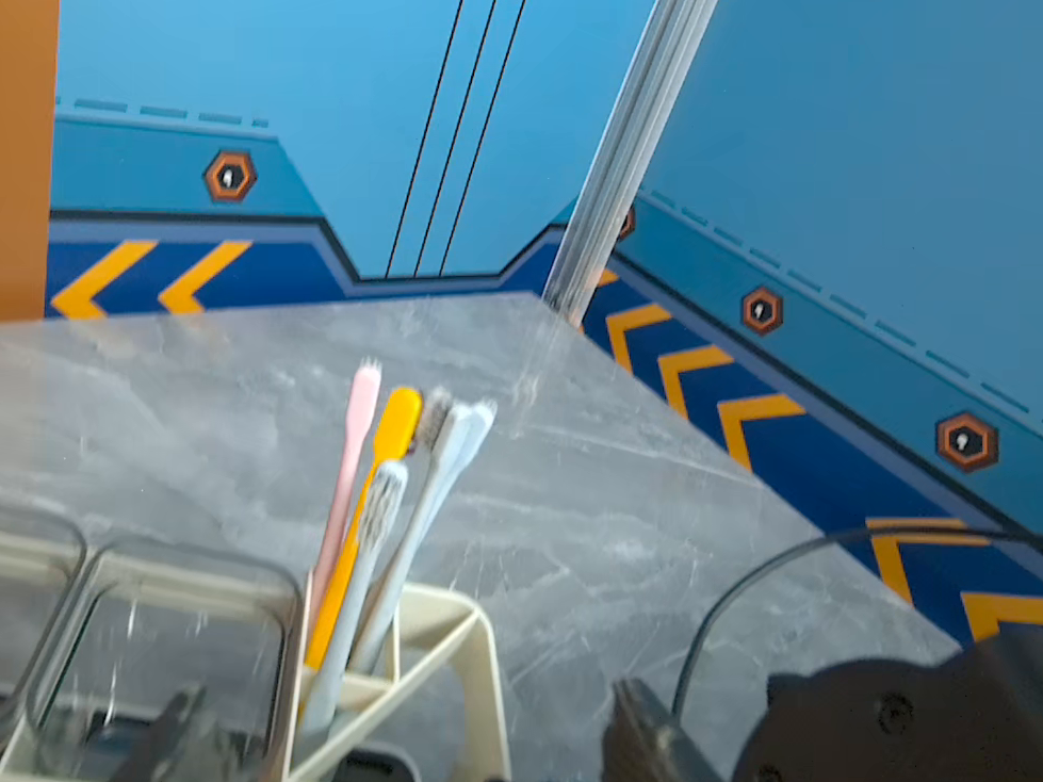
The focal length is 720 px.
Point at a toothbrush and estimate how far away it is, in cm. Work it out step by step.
Pixel: (471, 421)
Edges: (351, 665), (478, 404)
Size in the image = sqrt((478 - 351)**2 + (665 - 404)**2) = 290 px
Physical size ~ 9.7 cm
Distance from the camera = focal length * physical size / size in the image = 720 * 9.7 / 290 = 24.1 cm
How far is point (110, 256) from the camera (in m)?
0.57
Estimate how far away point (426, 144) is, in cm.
69.2
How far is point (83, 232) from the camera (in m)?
0.55
